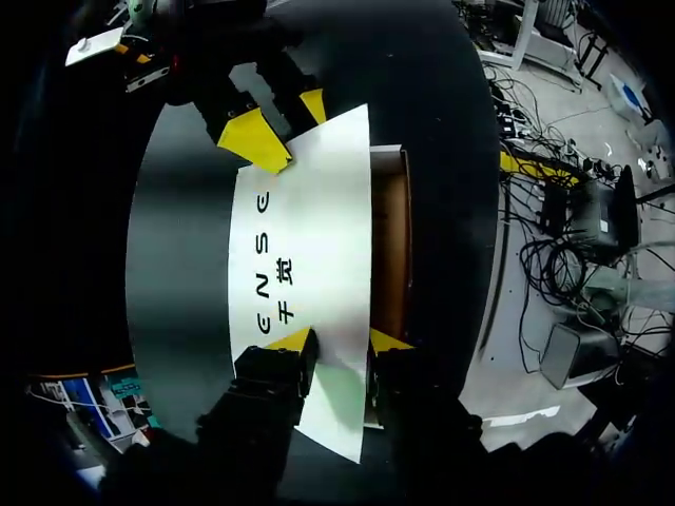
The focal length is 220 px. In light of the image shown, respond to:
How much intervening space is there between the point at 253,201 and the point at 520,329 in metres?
0.965

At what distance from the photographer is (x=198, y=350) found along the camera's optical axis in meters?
0.238

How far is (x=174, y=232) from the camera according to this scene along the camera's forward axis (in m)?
0.266

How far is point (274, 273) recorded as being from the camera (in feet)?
0.396

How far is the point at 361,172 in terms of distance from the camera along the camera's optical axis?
4.01 inches

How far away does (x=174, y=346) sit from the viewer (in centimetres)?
26.4

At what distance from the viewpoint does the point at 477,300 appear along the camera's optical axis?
5.62 inches

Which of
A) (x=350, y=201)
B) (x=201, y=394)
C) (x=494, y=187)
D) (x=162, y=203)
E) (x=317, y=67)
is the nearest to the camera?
(x=350, y=201)

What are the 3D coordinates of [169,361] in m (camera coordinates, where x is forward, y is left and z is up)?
(0.275, 0.307, -0.205)

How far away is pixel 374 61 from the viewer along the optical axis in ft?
0.588

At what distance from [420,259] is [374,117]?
5.19 inches

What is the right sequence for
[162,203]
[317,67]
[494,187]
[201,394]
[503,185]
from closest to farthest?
[494,187] → [317,67] → [201,394] → [162,203] → [503,185]

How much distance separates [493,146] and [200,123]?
39.6 cm

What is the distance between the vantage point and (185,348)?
0.826 ft

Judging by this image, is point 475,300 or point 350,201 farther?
point 475,300

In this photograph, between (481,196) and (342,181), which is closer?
(342,181)

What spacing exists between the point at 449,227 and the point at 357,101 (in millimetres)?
145

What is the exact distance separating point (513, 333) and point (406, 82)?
0.913m

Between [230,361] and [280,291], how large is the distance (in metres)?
0.177

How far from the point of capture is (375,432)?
15.5 centimetres

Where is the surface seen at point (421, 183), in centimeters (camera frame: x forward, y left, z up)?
(16.1, -6.4, 5.0)

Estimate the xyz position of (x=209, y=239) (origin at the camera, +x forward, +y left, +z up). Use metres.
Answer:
(0.234, 0.155, 0.009)

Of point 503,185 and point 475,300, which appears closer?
point 475,300
